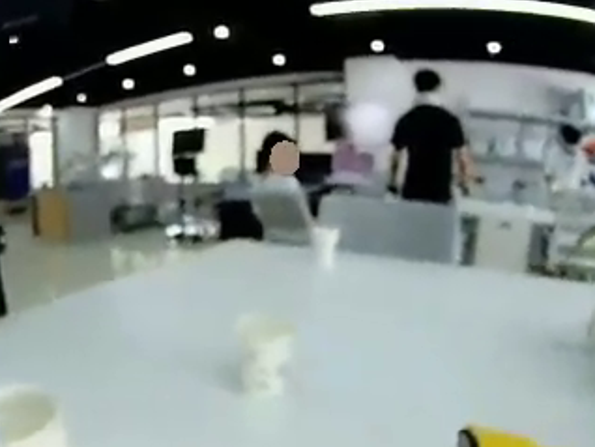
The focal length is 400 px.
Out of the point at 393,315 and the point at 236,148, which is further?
the point at 236,148

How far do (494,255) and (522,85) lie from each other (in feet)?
11.980

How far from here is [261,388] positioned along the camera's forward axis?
449 millimetres

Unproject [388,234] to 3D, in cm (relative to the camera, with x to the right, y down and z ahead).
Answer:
(29.5, 3.3, 127.2)

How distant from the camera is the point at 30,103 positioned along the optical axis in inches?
216.51

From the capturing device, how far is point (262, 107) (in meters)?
6.804

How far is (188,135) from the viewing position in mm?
5290

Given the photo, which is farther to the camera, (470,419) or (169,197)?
(169,197)

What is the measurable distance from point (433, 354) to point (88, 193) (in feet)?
19.938

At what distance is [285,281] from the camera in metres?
0.965

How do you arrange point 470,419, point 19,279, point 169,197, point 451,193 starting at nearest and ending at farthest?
point 470,419 → point 451,193 → point 19,279 → point 169,197

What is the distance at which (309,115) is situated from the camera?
259.84 inches

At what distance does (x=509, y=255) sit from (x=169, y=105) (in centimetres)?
584.4

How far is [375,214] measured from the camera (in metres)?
1.297

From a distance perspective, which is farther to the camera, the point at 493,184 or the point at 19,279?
the point at 493,184

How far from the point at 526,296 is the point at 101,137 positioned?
665.6cm

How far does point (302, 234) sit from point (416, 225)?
63.29 inches

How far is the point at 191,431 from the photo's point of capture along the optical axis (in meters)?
0.371

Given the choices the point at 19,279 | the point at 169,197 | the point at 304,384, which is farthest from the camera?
the point at 169,197

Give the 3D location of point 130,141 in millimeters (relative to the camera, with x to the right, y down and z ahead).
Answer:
(-2796, -1455, 6277)

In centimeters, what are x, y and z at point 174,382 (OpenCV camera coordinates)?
(-15.3, 20.5, 46.7)

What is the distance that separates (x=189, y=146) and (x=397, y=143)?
337.9 centimetres

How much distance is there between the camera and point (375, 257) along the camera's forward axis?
126.6cm
